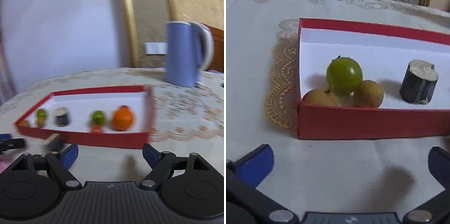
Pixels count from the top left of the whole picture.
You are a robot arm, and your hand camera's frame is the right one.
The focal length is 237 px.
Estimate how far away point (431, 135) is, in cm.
19.7
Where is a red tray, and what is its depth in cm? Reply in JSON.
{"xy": [389, 126], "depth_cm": 17.8}
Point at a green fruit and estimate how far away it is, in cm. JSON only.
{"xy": [344, 75], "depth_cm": 21.4}
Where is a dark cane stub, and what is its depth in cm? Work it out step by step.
Pixel: (419, 82)
Edges: (403, 77), (435, 88)
Span in pixels = √((435 - 403)² + (88 - 77)²) = 34 px
True span ≈ 3.3 cm
Depth = focal length × true span / span in pixels = 237 × 3.3 / 34 = 23.0 cm
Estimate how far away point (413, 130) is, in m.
0.186
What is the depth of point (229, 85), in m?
0.213
